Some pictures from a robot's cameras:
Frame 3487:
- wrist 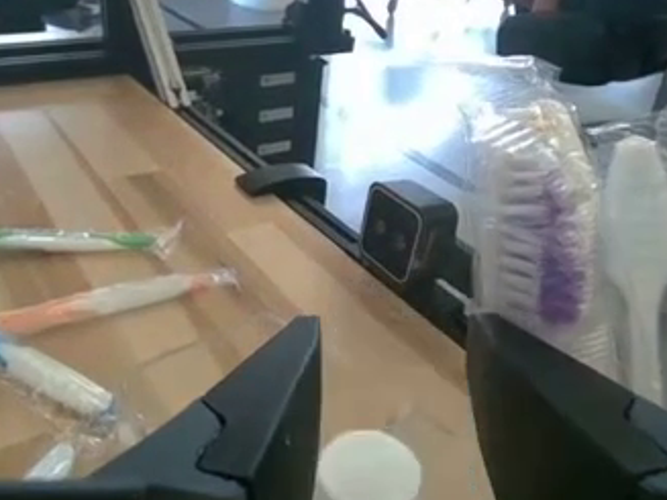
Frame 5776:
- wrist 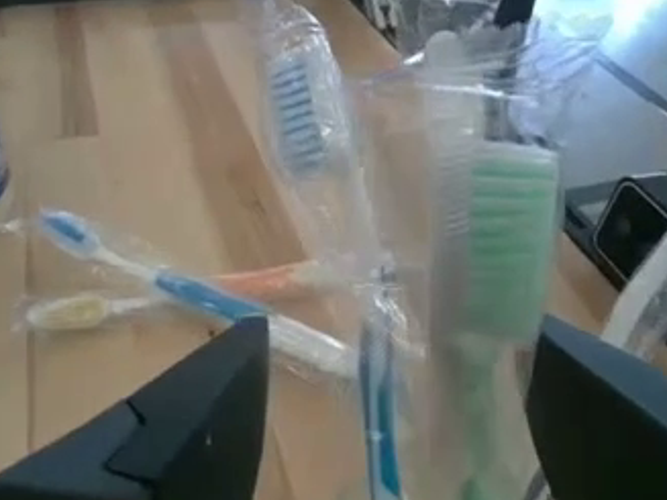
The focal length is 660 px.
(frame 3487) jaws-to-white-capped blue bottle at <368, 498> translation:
left 0cm, then down 5cm, then forward 1cm
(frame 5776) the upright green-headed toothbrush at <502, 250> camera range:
11cm
